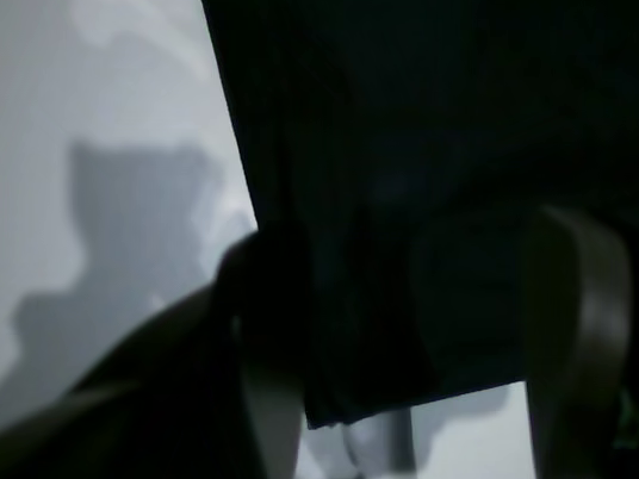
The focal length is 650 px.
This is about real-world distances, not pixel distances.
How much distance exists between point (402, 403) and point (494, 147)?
0.09 m

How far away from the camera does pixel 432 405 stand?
21.4cm

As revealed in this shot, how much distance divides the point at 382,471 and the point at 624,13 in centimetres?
18.6

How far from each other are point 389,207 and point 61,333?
0.11 m

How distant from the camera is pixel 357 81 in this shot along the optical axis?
0.23 meters

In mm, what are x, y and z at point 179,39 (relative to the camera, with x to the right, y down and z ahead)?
(-43, -63, 227)

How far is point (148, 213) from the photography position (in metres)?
0.22

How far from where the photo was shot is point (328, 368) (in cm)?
21.4

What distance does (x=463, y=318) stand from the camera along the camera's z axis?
0.22 meters

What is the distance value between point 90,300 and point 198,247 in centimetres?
3.7

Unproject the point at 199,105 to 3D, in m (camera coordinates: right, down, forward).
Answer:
(-0.037, -0.042, 0.225)

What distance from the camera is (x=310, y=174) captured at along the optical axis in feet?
0.73

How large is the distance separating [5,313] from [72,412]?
0.16m

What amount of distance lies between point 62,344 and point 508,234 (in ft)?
0.49

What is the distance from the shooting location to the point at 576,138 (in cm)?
22.6

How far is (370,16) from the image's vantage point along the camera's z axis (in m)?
0.23

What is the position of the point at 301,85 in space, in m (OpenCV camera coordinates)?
(-0.005, -0.050, 0.225)

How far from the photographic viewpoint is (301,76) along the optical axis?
225mm
